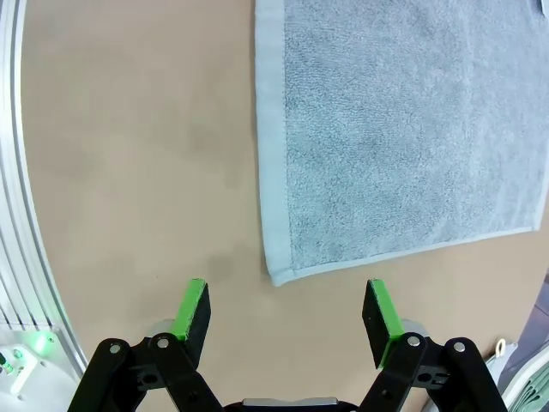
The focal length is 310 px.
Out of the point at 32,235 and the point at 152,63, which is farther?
the point at 32,235

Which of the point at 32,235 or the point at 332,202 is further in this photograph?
the point at 32,235

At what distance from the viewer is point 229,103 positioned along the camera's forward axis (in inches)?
7.09

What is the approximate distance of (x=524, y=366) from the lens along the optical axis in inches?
18.86

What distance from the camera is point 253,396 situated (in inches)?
10.52

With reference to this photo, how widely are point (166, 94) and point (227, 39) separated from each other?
0.165 feet

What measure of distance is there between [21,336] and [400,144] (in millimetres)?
547

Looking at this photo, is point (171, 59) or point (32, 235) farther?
point (32, 235)

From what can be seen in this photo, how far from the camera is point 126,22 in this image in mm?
149

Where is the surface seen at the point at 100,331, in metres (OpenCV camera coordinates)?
(-0.143, 0.097, 0.212)

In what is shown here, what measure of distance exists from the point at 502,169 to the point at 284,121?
0.221 meters

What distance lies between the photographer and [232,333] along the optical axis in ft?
0.773

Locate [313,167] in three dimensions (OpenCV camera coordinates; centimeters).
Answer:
(2.5, -3.0, 20.4)

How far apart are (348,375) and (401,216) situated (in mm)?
174

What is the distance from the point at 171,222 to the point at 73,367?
1.223 ft

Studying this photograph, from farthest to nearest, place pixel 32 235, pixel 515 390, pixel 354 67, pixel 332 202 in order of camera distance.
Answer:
pixel 515 390 → pixel 32 235 → pixel 332 202 → pixel 354 67

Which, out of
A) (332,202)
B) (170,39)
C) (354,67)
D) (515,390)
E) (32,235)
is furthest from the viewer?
(515,390)

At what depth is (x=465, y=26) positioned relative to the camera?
7.45 inches

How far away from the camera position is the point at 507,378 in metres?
0.527

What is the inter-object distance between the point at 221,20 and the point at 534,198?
1.195 feet

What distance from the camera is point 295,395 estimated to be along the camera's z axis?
0.278m

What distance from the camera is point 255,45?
17.1 cm

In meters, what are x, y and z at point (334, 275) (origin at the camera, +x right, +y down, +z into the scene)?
(0.046, 0.049, 0.237)
